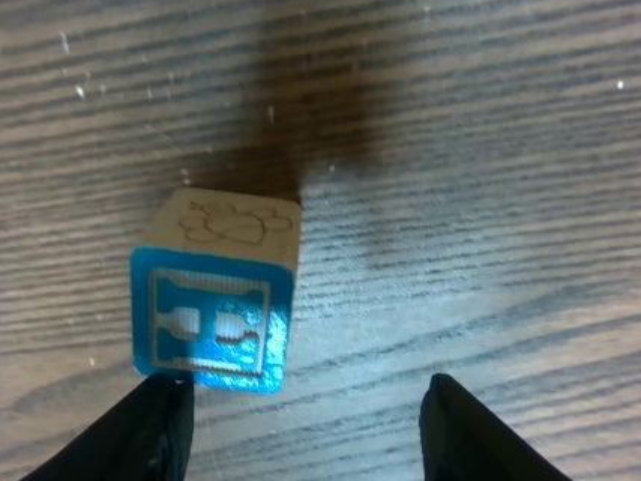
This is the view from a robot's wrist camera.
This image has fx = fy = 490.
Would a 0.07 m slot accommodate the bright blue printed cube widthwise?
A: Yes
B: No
A
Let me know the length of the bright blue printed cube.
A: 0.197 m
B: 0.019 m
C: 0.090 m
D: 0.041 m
D
